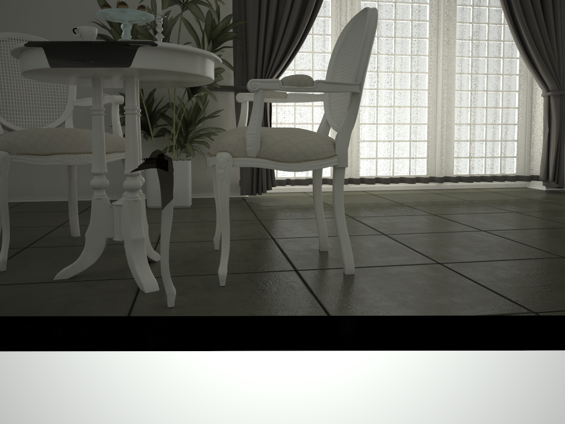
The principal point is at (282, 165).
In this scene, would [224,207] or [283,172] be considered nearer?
[224,207]

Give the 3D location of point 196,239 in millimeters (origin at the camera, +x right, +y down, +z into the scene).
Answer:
(-449, 381, 2532)

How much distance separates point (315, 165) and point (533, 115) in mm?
3702

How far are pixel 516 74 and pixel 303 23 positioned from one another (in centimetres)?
217

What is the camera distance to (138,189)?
5.79 ft

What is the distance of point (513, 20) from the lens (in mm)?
4478

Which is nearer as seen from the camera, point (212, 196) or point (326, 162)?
point (326, 162)

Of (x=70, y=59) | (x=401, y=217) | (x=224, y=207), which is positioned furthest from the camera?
(x=401, y=217)

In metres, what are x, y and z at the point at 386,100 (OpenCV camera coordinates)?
(0.95, -0.59, 4.43)

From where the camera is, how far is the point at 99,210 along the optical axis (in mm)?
1823

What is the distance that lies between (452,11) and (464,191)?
171cm

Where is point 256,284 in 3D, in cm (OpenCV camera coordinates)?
(-9, 43, 176)

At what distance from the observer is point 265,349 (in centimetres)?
144

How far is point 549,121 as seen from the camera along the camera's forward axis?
14.9 ft

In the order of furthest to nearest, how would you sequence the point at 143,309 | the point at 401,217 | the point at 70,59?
the point at 401,217
the point at 70,59
the point at 143,309

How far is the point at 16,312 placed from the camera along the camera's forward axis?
4.85ft

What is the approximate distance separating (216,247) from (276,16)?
256 cm

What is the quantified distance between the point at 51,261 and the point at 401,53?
346cm

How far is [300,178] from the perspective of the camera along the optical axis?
4.35m

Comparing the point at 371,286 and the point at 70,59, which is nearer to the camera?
the point at 371,286

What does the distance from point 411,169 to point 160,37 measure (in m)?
3.05

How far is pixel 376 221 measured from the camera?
3.05 m

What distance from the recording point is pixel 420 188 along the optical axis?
16.0 ft
